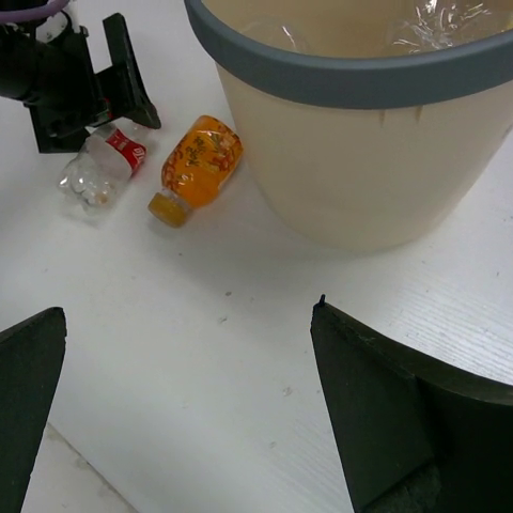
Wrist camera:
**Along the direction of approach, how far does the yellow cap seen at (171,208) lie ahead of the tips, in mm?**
Approximately 241 millimeters.

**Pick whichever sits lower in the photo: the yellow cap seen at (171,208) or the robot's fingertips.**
In the photo, the robot's fingertips appear lower than the yellow cap seen at (171,208).

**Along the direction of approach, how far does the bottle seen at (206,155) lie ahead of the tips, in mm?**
Approximately 279 millimeters.

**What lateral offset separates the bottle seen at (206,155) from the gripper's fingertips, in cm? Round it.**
Right 1 centimeter.

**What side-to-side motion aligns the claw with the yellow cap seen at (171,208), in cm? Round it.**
Left 3 centimeters.

